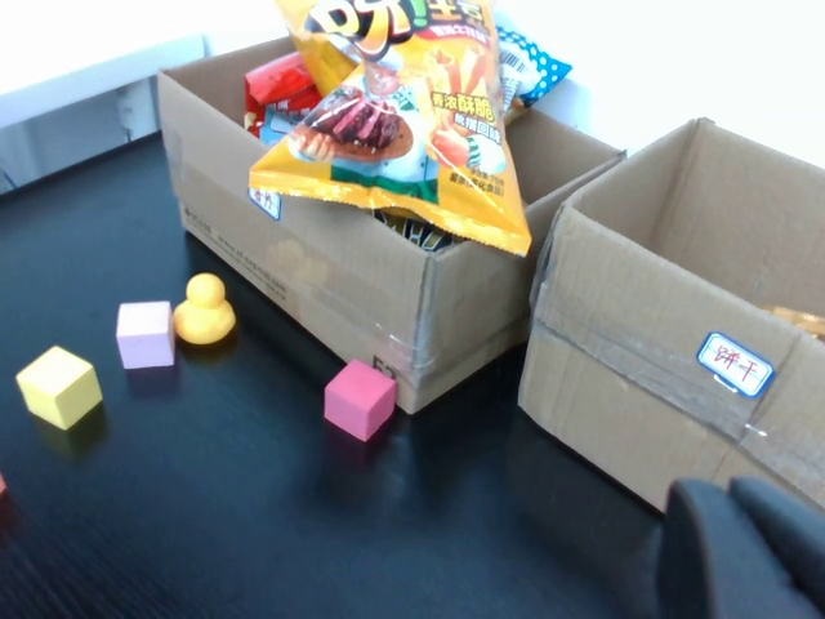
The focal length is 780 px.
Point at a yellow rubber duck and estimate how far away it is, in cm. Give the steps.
Pixel: (204, 316)
Edge pixels: (189, 280), (212, 342)
Apparent size = sqrt((212 - 189)^2 + (342 - 280)^2) = 66 px
Real size: about 5.1 cm
Distance = focal length * real size / apparent size = 780 * 5.1 / 66 = 60.3 cm
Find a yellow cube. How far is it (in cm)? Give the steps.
Pixel: (58, 386)
Edge pixels: (30, 411), (91, 363)
Apparent size = sqrt((91 - 30)^2 + (411 - 363)^2) = 78 px
Real size: about 5.4 cm
Distance = focal length * real size / apparent size = 780 * 5.4 / 78 = 54.0 cm
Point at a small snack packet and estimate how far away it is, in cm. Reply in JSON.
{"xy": [407, 136], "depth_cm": 45.9}
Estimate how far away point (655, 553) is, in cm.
51.4
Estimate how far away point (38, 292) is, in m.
0.647
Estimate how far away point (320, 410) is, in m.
0.578
